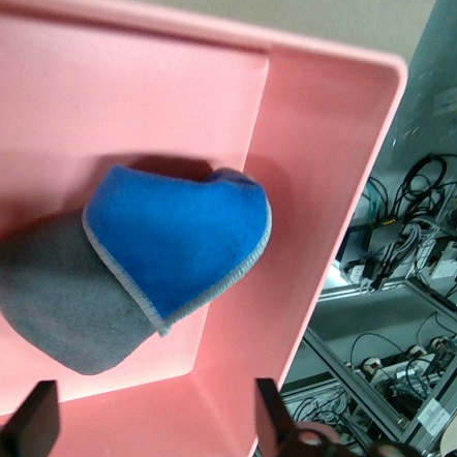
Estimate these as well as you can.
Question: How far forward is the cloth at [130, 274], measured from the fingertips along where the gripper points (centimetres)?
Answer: 6.6 cm

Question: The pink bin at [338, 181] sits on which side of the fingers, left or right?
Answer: right

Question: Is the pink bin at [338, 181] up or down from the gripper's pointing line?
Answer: up

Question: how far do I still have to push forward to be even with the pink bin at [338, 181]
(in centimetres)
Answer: 7.2 cm

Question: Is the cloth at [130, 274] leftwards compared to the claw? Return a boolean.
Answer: true

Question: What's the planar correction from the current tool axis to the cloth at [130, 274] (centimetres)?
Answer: 1.9 cm to the left / 3.6 cm up

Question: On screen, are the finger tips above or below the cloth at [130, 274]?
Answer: below

